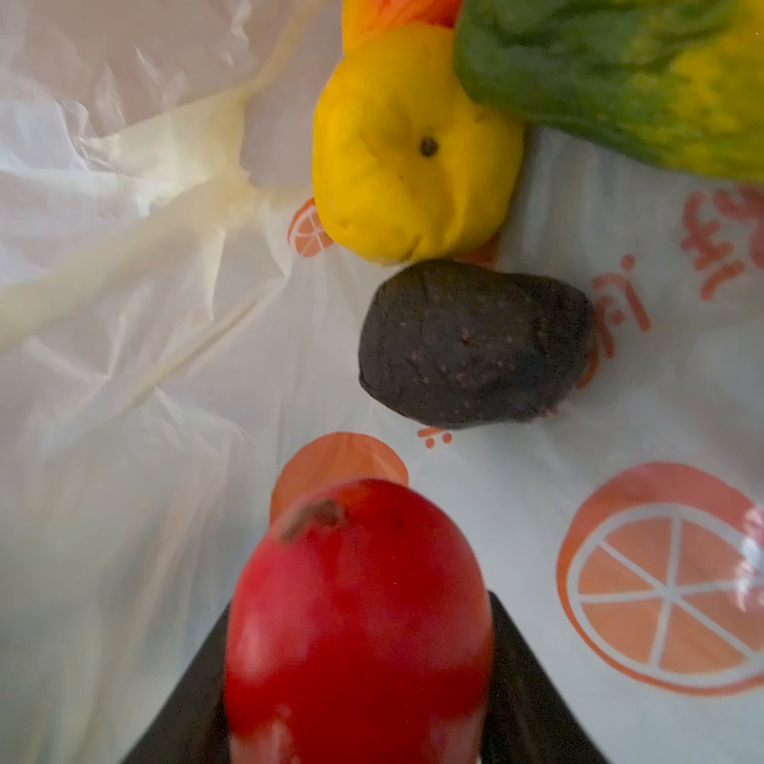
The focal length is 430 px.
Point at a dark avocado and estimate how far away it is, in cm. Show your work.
Pixel: (473, 341)
Edges: (361, 328), (587, 369)
Span in pixels = sqrt((587 - 361)**2 + (369 - 328)**2) = 230 px
True span ~ 7.2 cm
Depth = focal length * true span / span in pixels = 430 * 7.2 / 230 = 13.5 cm
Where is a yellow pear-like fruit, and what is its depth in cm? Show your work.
Pixel: (407, 147)
Edges: (315, 112), (522, 168)
Span in pixels = sqrt((522 - 315)**2 + (168 - 112)**2) = 214 px
True span ~ 7.0 cm
Depth = focal length * true span / span in pixels = 430 * 7.0 / 214 = 14.1 cm
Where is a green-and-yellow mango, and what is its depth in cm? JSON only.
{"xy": [739, 82], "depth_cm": 6.9}
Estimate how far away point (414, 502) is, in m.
0.08
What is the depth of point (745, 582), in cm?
10.9
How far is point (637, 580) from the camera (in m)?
0.13
